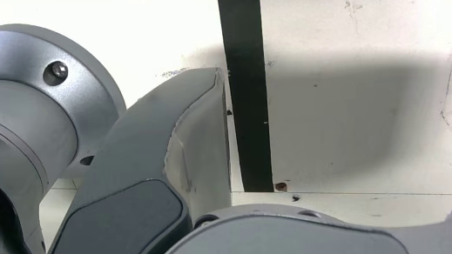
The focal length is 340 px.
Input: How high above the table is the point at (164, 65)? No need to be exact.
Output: Roughly 0 inches
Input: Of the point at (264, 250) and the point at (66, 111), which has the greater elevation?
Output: The point at (264, 250)
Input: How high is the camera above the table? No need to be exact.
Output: Roughly 6 inches
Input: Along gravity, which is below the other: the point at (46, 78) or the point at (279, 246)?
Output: The point at (46, 78)
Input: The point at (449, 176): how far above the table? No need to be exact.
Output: Roughly 0 inches
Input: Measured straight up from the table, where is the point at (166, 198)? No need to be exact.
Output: Roughly 5 inches
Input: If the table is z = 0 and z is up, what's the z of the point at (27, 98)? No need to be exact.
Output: Roughly 1 inch
